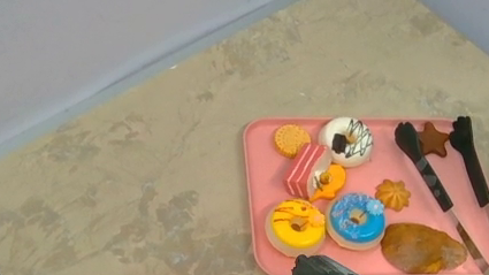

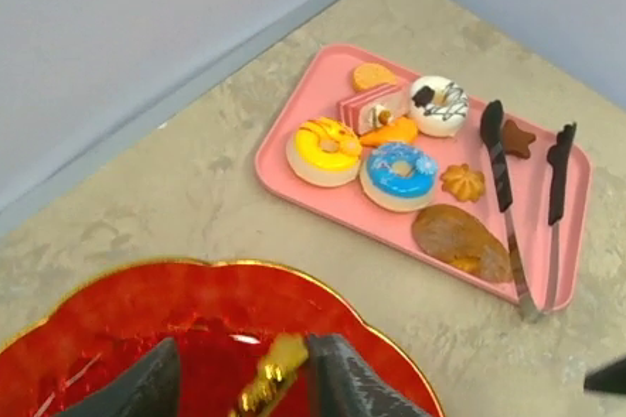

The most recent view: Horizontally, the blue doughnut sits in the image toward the right.
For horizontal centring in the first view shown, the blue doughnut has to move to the left.
